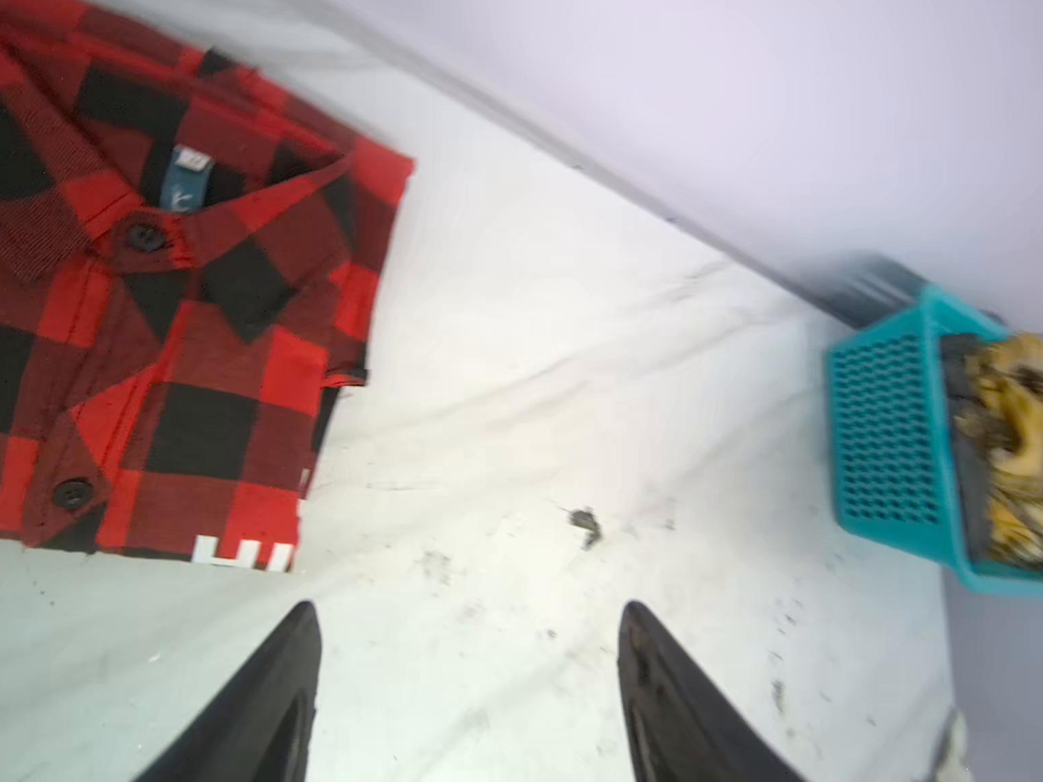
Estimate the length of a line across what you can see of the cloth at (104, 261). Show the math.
Actual size ≈ 22.4 cm
Opposite edges: (77, 550), (127, 19)
Apparent size = sqrt((127 - 77)^2 + (550 - 19)^2) = 533 px
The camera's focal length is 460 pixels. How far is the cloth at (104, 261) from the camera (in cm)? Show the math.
Distance = focal length * actual size / apparent size = 460 * 22.4 / 533 = 19.3 cm
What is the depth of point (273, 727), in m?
0.072
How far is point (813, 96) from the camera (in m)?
0.332
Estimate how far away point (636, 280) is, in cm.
40.7
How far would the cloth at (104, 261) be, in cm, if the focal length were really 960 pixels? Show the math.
Distance = focal length * actual size / apparent size = 960 * 22.4 / 533 = 40.3 cm
